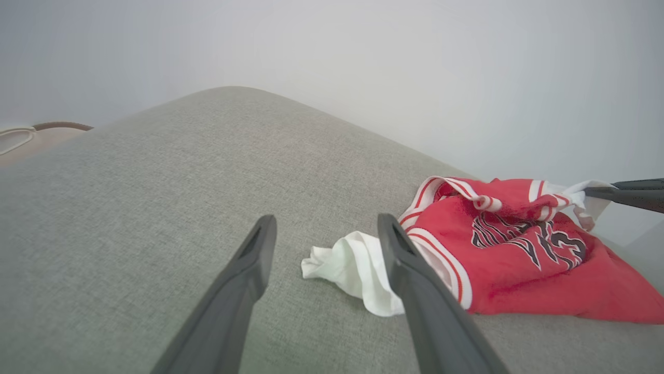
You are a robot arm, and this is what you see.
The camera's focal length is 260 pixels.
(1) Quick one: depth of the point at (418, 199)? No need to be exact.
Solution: About 27 cm from the camera.
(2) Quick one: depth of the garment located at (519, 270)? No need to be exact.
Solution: About 20 cm from the camera.
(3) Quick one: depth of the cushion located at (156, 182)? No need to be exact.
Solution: About 24 cm from the camera.
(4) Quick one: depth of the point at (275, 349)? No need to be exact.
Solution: About 16 cm from the camera.
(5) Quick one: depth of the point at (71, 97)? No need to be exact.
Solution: About 61 cm from the camera.
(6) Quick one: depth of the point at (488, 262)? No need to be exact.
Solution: About 19 cm from the camera.
